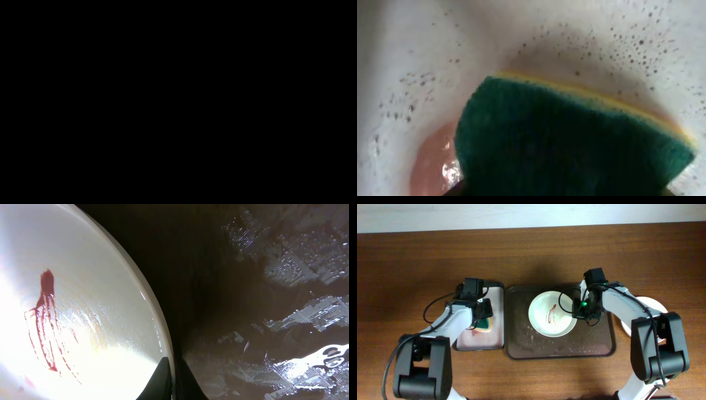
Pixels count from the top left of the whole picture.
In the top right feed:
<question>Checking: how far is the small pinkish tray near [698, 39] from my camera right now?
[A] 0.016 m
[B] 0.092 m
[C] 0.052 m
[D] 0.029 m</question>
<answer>B</answer>
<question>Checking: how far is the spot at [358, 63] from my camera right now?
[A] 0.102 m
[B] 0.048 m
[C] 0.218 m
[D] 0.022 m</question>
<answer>A</answer>
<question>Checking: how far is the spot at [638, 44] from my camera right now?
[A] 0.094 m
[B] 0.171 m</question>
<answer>A</answer>
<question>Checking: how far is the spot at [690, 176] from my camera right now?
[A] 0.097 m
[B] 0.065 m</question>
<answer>A</answer>
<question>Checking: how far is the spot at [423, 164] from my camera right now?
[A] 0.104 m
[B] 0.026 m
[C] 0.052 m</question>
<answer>A</answer>
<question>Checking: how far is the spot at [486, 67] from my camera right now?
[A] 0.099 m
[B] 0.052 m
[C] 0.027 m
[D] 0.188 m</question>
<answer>A</answer>
